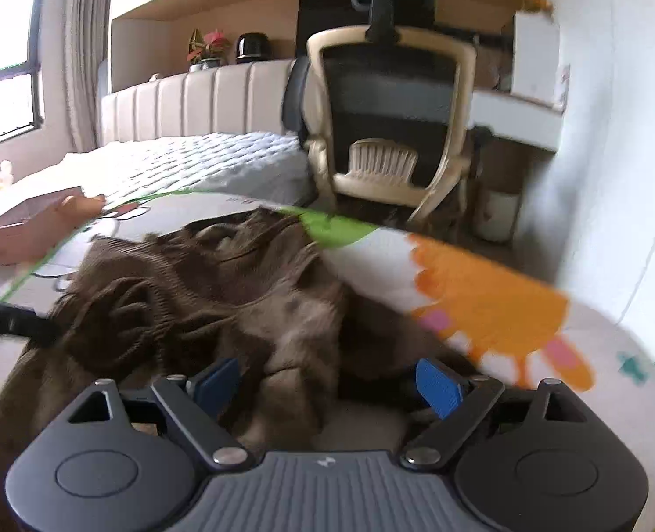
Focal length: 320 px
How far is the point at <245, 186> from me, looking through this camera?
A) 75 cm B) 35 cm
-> A)
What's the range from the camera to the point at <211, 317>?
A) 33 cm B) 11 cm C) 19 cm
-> C)
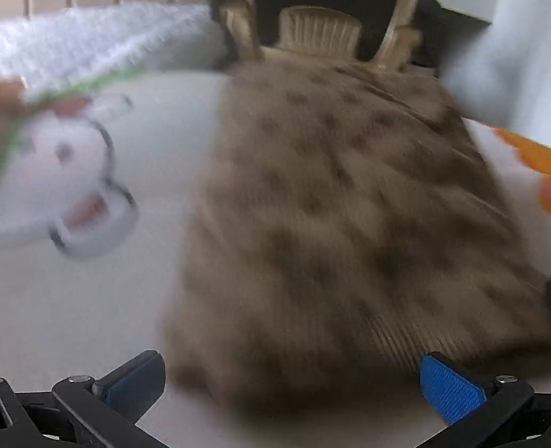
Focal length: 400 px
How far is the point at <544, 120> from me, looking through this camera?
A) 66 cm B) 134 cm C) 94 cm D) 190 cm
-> C)
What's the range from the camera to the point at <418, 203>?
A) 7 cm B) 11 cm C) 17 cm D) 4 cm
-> C)
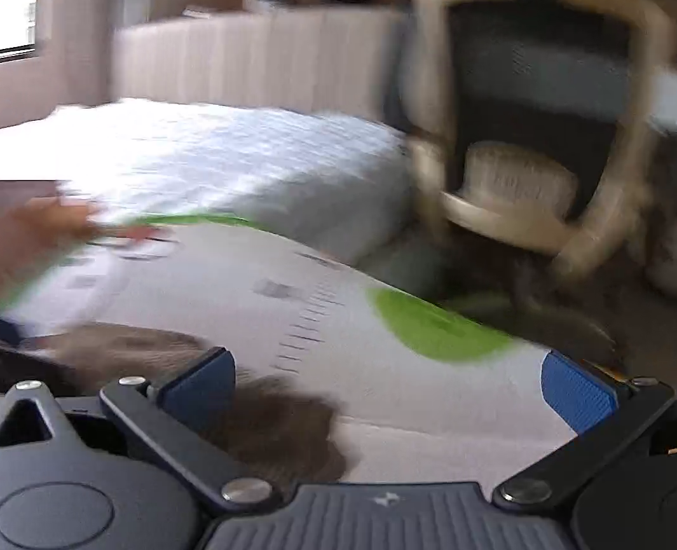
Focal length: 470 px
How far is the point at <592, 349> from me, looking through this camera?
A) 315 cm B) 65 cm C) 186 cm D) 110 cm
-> D)
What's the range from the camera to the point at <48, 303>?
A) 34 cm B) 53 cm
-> A)
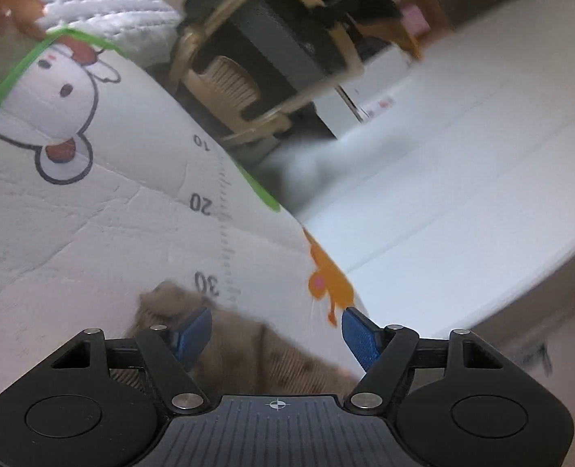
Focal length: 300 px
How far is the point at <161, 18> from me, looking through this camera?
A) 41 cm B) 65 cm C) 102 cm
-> B)
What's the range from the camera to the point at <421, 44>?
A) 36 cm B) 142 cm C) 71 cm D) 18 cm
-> B)
